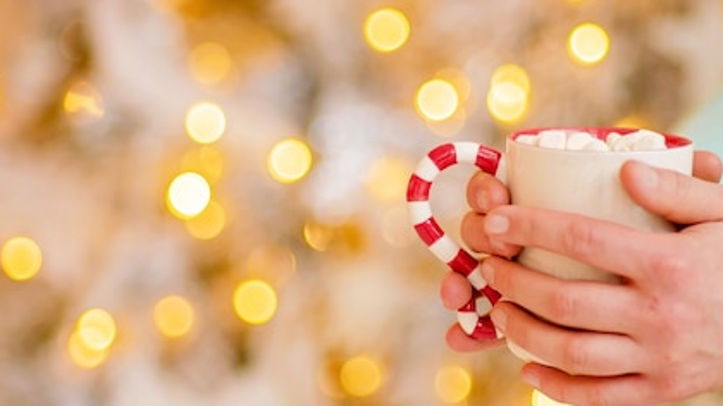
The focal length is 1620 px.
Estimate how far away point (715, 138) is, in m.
0.865
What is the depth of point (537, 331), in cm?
74.4
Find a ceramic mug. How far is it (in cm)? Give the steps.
Position in the image: (544, 190)
Endpoints: (424, 241), (689, 141)
Apparent size = sqrt((689 - 424)^2 + (241 - 141)^2) = 283 px
Physical size: about 12.8 cm
Depth = focal length * physical size / apparent size = 1620 * 12.8 / 283 = 73.3 cm
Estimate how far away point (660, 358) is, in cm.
73.0
